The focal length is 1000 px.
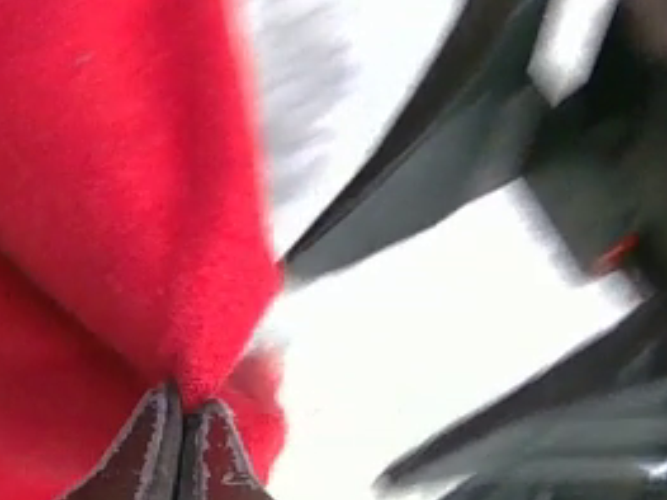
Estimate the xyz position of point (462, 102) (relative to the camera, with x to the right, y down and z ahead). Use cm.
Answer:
(3.2, -3.7, 25.6)

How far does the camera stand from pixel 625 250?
27.0 centimetres

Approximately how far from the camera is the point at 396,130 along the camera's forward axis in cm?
26.7

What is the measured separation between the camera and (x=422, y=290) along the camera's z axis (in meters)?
0.476

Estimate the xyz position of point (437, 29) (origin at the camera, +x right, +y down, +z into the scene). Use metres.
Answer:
(0.044, -0.095, 0.443)

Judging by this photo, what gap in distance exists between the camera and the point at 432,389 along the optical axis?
1.646 feet

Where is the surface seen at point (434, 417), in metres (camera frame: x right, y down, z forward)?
(0.051, 0.086, 0.510)

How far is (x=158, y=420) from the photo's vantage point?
0.127m

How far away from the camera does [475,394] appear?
54.4 centimetres

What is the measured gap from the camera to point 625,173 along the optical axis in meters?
0.256

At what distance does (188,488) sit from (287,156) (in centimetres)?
27.6

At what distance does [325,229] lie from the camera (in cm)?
27.5

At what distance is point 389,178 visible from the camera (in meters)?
0.268
